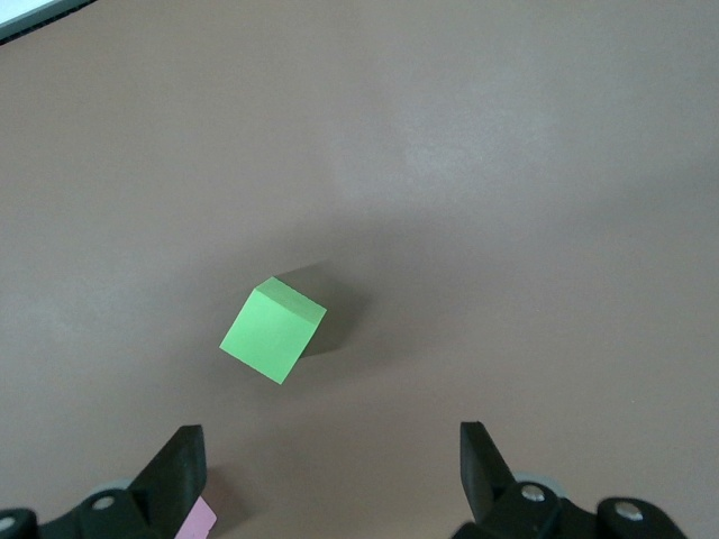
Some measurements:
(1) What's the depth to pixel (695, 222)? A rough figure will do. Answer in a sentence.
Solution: Seen from the camera, pixel (695, 222) lies at a depth of 38 cm.
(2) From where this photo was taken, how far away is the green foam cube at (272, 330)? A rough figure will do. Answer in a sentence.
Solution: The estimated depth of the green foam cube at (272, 330) from the camera is 36 cm.
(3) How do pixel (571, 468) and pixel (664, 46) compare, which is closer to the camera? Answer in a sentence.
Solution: Of pixel (571, 468) and pixel (664, 46), nearest the camera position is pixel (664, 46).
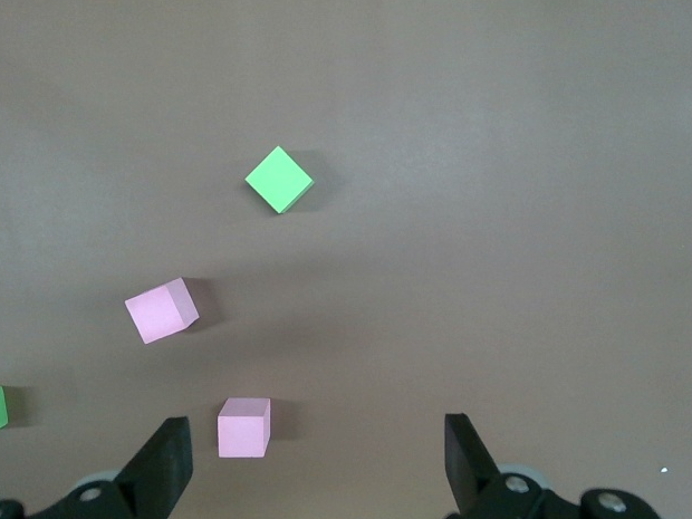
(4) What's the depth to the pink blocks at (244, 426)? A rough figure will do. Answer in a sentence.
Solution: Seen from the camera, the pink blocks at (244, 426) lie at a depth of 58 cm.
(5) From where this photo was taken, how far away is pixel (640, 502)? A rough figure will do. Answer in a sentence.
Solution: The estimated depth of pixel (640, 502) from the camera is 9 cm.
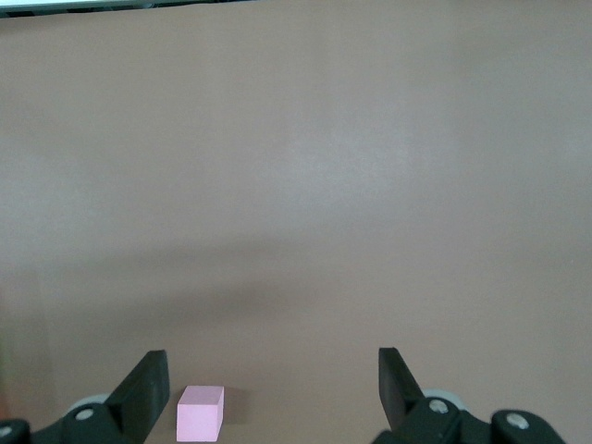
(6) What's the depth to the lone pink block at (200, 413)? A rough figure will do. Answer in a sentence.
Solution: Seen from the camera, the lone pink block at (200, 413) lies at a depth of 55 cm.
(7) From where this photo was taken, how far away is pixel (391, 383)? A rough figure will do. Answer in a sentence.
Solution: The estimated depth of pixel (391, 383) from the camera is 13 cm.
